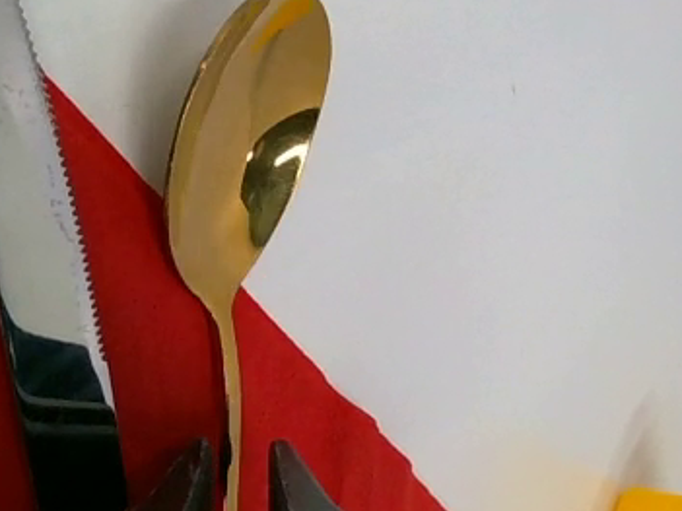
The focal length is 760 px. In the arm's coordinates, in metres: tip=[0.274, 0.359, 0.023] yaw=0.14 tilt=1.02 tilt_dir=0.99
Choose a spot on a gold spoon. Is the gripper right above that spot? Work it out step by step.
Gold spoon: pixel (261, 78)
Going straight down, the gripper lands at: (208, 454)
Offset right in the image ≈ -0.003 m
Offset up in the image ≈ 0.070 m
Image right, in the arm's axes = (cos(yaw), sin(yaw)) = (cos(0.14), sin(0.14)) = (0.990, 0.140)
Image up, in the arm's axes = (-sin(yaw), cos(yaw)) = (-0.140, 0.990)
Move = offset right × image right + offset up × image up = -0.003 × (0.990, 0.140) + 0.070 × (-0.140, 0.990) = (-0.013, 0.069) m
New position = tip + move = (0.274, 0.359) + (-0.013, 0.069) = (0.261, 0.428) m
Distance to move = √((-0.013)² + 0.069²) = 0.070 m
Lined up (within 0.02 m)? 0.070 ≥ 0.02, so no
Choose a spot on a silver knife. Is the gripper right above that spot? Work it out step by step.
Silver knife: pixel (28, 220)
Going straight down, the gripper lands at: (208, 454)
Offset right in the image ≈ -0.040 m
Offset up in the image ≈ 0.046 m
Image right, in the arm's axes = (cos(yaw), sin(yaw)) = (cos(0.14), sin(0.14)) = (0.990, 0.140)
Image up, in the arm's axes = (-sin(yaw), cos(yaw)) = (-0.140, 0.990)
Move = offset right × image right + offset up × image up = -0.040 × (0.990, 0.140) + 0.046 × (-0.140, 0.990) = (-0.046, 0.040) m
New position = tip + move = (0.274, 0.359) + (-0.046, 0.040) = (0.228, 0.399) m
Distance to move = √((-0.046)² + 0.040²) = 0.061 m
Lined up (within 0.02 m)? 0.061 ≥ 0.02, so no
